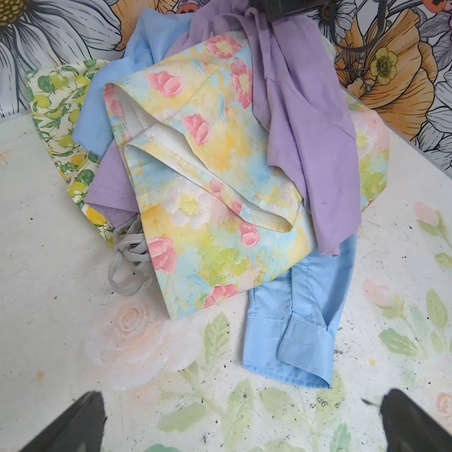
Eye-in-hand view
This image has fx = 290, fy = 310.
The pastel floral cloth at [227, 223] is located 9.1 in from the end effector's fingertips.
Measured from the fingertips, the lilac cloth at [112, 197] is 11.4 in away.
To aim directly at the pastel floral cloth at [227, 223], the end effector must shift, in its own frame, down.
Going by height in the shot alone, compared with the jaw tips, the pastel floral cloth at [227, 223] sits higher.
